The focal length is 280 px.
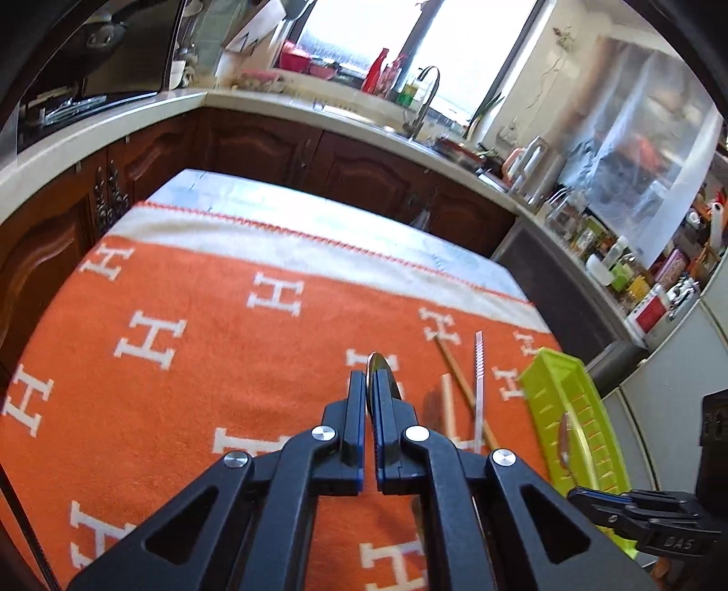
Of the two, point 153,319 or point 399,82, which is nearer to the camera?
point 153,319

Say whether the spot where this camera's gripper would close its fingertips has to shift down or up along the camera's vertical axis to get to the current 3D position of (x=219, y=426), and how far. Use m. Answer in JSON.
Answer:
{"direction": "down", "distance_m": 0.036}

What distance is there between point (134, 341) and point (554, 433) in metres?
0.38

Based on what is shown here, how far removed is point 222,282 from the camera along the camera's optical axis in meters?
0.22

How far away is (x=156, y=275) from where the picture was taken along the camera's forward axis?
0.632 ft

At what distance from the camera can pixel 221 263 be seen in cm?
23.5

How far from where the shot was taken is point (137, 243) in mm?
204

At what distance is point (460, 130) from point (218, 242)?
144.0 centimetres

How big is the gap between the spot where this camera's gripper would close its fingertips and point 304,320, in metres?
0.11

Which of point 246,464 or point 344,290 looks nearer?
point 246,464

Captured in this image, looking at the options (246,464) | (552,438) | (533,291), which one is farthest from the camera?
(533,291)

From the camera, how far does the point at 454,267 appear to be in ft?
1.44

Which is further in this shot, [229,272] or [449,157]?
[449,157]

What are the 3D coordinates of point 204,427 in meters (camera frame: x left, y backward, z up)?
(0.094, -0.136, -0.070)

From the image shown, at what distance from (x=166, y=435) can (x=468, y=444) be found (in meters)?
0.22

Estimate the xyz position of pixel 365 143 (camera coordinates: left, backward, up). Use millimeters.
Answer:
(-9, -680, 458)

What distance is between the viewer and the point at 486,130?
3.762 feet

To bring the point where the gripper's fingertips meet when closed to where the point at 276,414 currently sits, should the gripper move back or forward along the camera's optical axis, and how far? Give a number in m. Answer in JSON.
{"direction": "forward", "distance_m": 0.033}

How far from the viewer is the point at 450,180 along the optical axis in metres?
0.79

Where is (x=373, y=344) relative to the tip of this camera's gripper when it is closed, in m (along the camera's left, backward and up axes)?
(-0.010, -0.112, 0.004)

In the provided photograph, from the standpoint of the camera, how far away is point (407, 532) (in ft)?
0.44

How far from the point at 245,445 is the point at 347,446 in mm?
100

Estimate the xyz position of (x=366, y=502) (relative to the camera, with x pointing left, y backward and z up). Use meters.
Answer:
(-0.003, -0.143, -0.119)

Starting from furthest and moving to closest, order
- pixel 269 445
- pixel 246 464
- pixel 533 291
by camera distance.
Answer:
pixel 533 291, pixel 269 445, pixel 246 464

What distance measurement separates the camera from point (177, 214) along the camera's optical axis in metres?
0.26

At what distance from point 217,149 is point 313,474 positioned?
82.1 cm

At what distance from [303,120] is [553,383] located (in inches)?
30.11
